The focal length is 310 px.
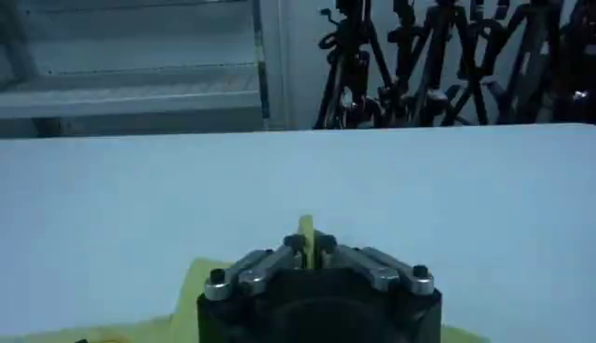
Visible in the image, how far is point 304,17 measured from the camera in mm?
1227

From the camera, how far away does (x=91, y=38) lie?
110.4cm

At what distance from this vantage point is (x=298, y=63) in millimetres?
1308
